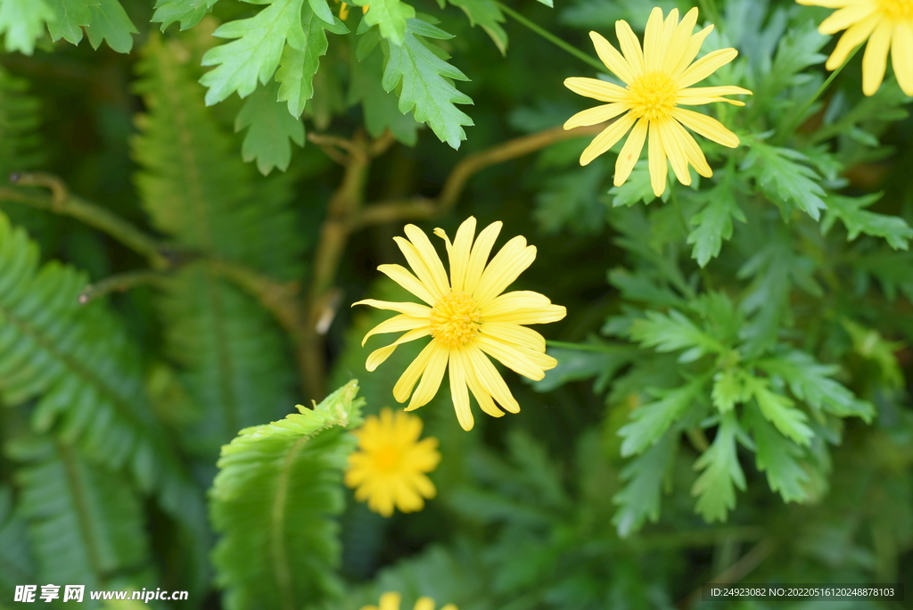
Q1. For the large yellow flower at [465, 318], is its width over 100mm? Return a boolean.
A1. false

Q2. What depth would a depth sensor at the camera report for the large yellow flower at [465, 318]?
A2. around 212mm

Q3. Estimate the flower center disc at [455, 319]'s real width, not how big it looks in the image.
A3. around 12mm

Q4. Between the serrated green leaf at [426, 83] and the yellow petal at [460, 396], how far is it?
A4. around 81mm

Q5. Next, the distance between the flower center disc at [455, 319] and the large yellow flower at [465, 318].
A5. around 3mm

